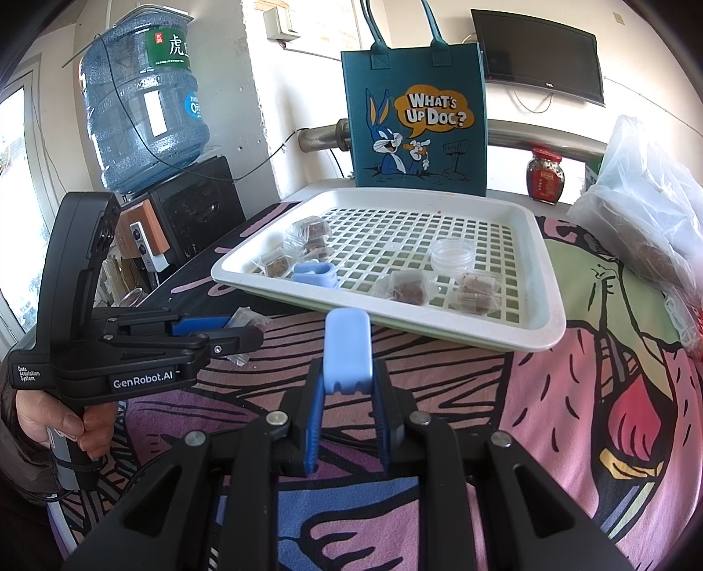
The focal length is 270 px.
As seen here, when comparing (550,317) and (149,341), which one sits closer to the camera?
(149,341)

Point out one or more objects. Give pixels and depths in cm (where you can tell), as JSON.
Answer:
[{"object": "water jug", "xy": [141, 97]}, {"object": "blue clip", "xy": [348, 352], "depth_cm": 11.1}]

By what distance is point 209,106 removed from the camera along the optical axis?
1.491ft

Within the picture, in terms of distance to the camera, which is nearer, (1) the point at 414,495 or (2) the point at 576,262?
(1) the point at 414,495

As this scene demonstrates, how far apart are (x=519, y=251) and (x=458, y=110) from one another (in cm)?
28.5

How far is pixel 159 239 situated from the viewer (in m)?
0.387

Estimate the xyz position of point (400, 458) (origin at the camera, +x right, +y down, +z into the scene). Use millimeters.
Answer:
(15, 46, 67)

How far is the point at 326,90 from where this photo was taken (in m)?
0.616

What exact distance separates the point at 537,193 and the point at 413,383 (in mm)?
469

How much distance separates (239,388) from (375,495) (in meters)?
0.120

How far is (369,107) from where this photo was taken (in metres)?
0.408

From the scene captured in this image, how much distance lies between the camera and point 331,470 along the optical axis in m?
0.126

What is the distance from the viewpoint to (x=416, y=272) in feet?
0.675

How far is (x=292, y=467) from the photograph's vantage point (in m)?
0.066

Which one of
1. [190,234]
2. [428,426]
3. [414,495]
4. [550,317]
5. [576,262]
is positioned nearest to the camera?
[428,426]

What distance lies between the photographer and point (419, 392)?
6.26 inches

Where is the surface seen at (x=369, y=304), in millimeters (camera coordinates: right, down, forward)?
(14, 5, 176)

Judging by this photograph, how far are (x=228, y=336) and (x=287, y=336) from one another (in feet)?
0.199
